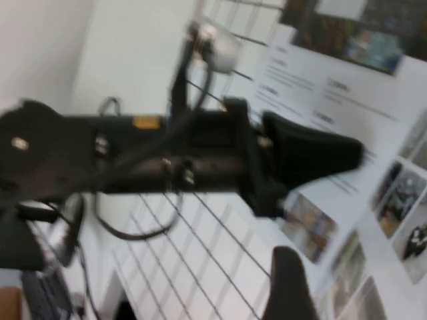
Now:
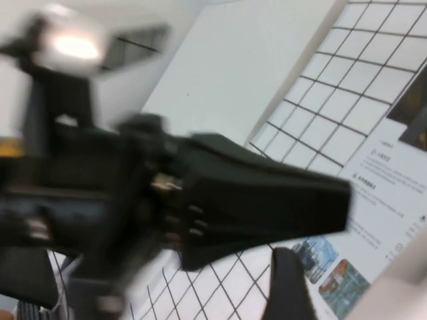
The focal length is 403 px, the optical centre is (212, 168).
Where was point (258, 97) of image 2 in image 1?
[175, 25]
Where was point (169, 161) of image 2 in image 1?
moved
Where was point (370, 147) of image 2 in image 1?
[270, 56]
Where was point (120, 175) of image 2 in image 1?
moved
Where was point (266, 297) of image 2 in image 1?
[210, 212]
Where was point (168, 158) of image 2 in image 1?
moved
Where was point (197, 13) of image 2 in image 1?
out of view
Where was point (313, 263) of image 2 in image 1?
hidden
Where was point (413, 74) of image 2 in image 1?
out of view
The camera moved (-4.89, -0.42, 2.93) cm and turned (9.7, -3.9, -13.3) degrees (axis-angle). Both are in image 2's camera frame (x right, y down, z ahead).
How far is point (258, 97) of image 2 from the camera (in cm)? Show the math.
Match in image 1: (175, 25)
Lens distortion: small
Corrected for the turn = (175, 25) rotated by (-9.7, 3.9, 13.3) degrees = (228, 96)
Shift in x = 228 - 258 = -30 px
Pixels from centre = 228 - 212 = 16 px
Depth = (focal length * move right - pixels from centre * move ahead) / shift = (403 * (-4.89) - 16 * 2.93) / (-30) = (-1970.67 - 46.88) / (-30) = -2017.55 / (-30) = 67.3 cm
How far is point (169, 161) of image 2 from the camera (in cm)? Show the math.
Match in image 1: it moved, so can't triangulate
Depth: about 17.1 cm
